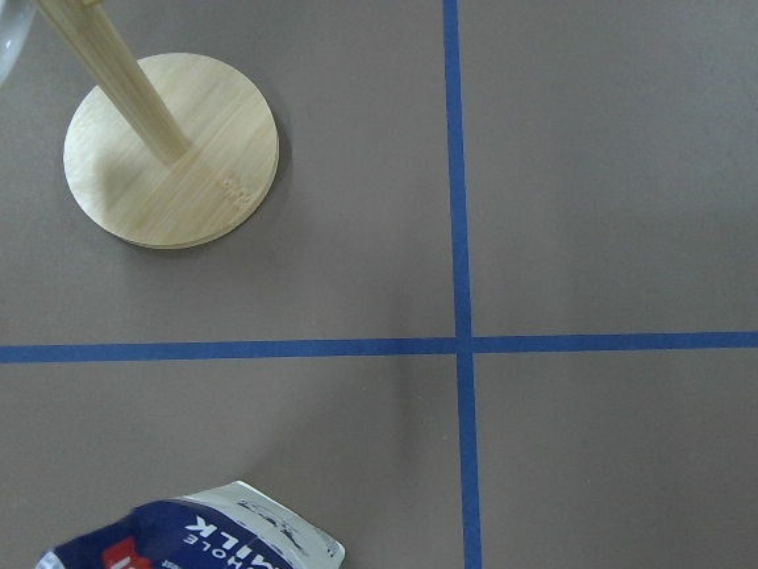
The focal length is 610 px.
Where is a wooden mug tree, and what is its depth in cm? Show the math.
Pixel: (171, 145)
Endpoints: (67, 131), (261, 95)
Apparent size = √((261 − 67)² + (131 − 95)²) = 197 px
Actual size ≈ 12.2 cm
Distance from the camera = focal length × actual size / apparent size = 610 × 12.2 / 197 = 37.8 cm
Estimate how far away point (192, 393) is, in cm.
36.0
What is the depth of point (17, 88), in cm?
39.5
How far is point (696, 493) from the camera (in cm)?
36.0
